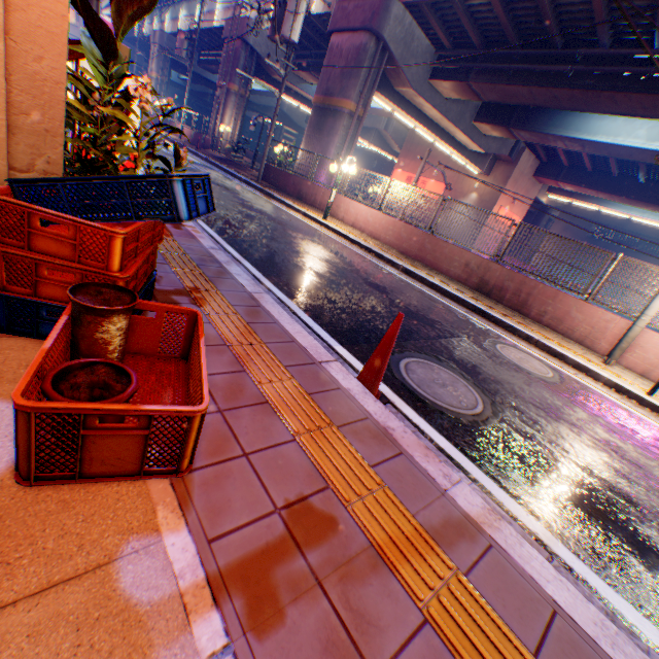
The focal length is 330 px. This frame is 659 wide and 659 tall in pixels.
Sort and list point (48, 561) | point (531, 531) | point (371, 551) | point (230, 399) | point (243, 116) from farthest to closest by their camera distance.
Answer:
point (243, 116), point (531, 531), point (230, 399), point (371, 551), point (48, 561)

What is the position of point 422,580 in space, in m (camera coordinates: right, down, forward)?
(0.42, 1.13, 1.49)

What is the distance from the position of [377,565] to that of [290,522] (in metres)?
0.43

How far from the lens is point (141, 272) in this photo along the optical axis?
2320 mm

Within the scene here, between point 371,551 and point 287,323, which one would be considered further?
point 287,323

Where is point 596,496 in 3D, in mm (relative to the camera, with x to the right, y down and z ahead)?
(2422, 1516, 2986)

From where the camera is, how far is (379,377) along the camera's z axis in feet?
9.64

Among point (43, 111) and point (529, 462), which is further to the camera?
point (529, 462)

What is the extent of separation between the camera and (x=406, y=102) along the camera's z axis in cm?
1927

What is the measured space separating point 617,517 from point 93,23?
621cm

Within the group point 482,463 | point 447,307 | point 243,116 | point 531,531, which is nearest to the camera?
point 531,531

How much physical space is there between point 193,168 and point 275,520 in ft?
53.8

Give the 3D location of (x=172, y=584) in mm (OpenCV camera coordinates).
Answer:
(-550, 892, 1153)

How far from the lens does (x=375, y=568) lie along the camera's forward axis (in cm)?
146

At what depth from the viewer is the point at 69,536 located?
1168mm

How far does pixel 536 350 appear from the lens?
23.5 ft

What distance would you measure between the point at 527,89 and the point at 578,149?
23.1 feet

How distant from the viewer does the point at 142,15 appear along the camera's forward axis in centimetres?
312

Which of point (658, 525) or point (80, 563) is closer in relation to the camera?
point (80, 563)

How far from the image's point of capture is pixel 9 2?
186cm

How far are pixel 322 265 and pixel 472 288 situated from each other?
220 inches

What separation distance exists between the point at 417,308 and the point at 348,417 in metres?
4.83

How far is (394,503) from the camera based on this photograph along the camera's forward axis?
1.81m
